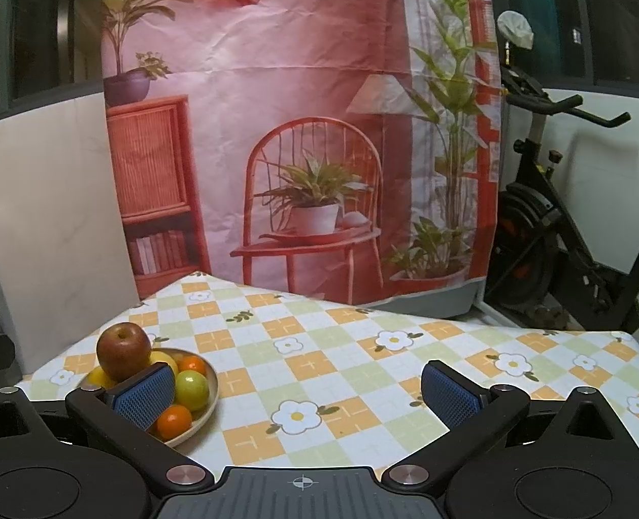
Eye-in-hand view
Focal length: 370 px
### For this image, determine the depth of the spot at pixel x=9, y=137.
That's 90.8 cm.

### At what distance from the camera does the spot at pixel x=88, y=313 appear?
I'd estimate 120.4 cm.

### Which is the far one, the spot at pixel x=259, y=431 or the spot at pixel x=542, y=137?
The spot at pixel x=542, y=137 is farther.

### Can you tell me which is farther away, the spot at pixel x=68, y=75 or the spot at pixel x=298, y=360?
Probably the spot at pixel x=68, y=75.

### The spot at pixel x=9, y=137 from the spot at pixel x=88, y=313, distance?
Somewhere around 71.4 cm.

### How far back from the lens is the spot at pixel x=550, y=59?
Looks like 141.4 cm.

